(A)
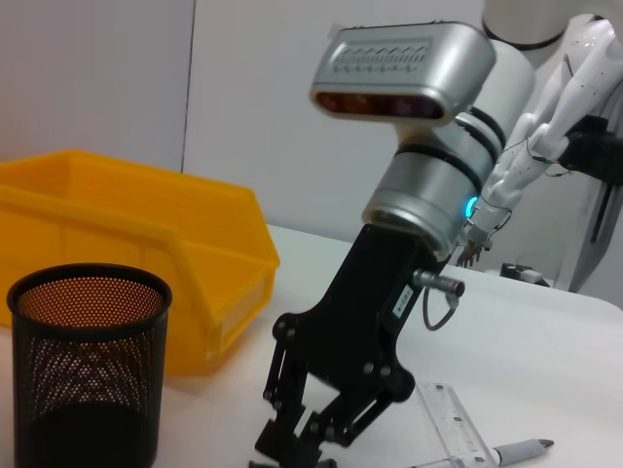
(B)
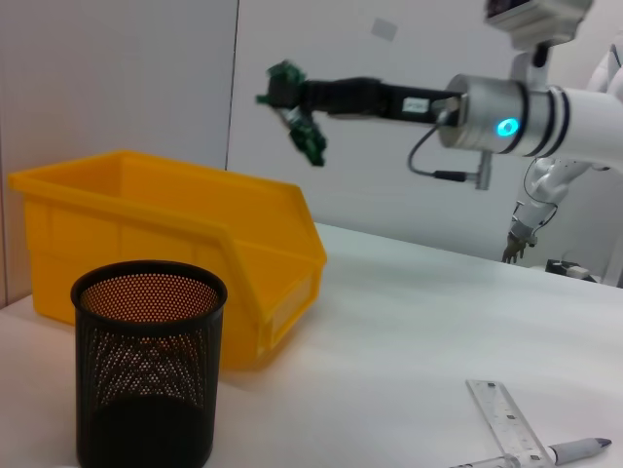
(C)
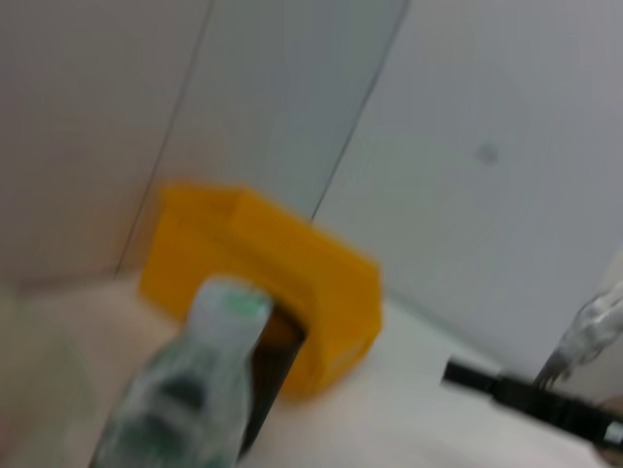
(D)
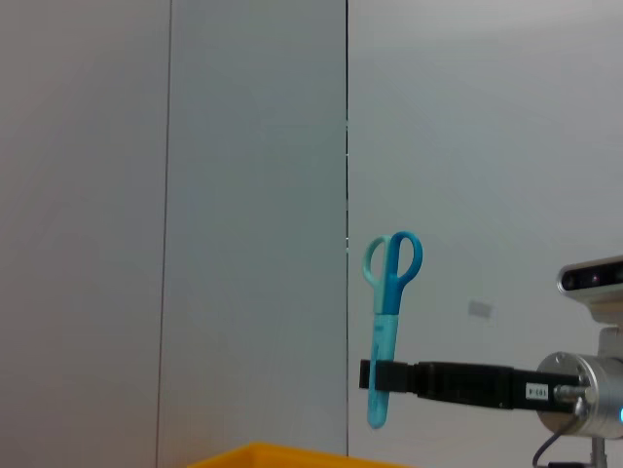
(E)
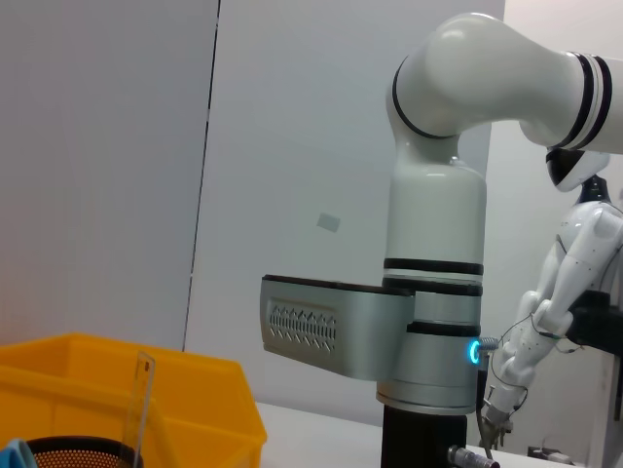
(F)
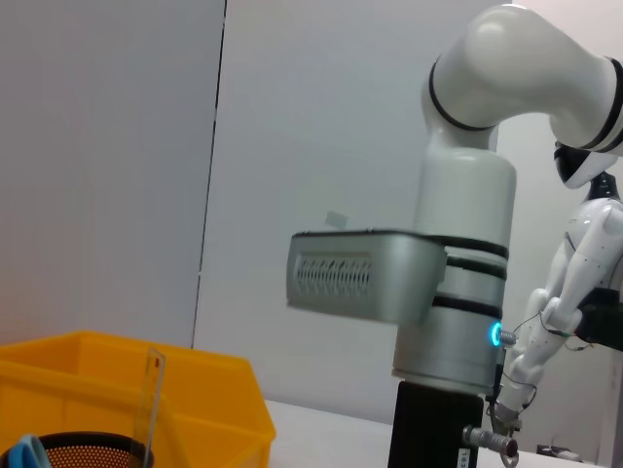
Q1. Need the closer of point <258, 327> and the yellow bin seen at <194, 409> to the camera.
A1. Looking at point <258, 327> and the yellow bin seen at <194, 409>, what sits nearer the lens is the yellow bin seen at <194, 409>.

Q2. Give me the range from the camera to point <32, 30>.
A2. The camera sees point <32, 30> at a depth of 53.1 centimeters.

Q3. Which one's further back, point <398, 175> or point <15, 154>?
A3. Given point <398, 175> and point <15, 154>, the farther one from the lens is point <398, 175>.

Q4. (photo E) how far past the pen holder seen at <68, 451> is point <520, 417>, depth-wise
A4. From the viewpoint, point <520, 417> is farther than the pen holder seen at <68, 451> by approximately 188.1 centimeters.

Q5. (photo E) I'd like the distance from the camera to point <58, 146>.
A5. Judging by eye, point <58, 146> is 58.5 centimeters from the camera.

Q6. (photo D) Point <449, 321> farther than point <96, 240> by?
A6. The distance from the camera to point <449, 321> minus the distance to point <96, 240> comes out to 34.1 centimeters.

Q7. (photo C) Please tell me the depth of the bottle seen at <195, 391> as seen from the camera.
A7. Relative to the camera, the bottle seen at <195, 391> sits at a depth of 24.6 centimeters.

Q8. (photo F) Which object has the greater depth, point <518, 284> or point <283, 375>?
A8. Between point <518, 284> and point <283, 375>, the one lying at greater depth is point <518, 284>.

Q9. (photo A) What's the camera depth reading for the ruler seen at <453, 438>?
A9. The ruler seen at <453, 438> is at a depth of 40.7 centimeters.

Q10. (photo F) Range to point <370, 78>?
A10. Point <370, 78> lies at roughly 81.2 centimeters from the camera.

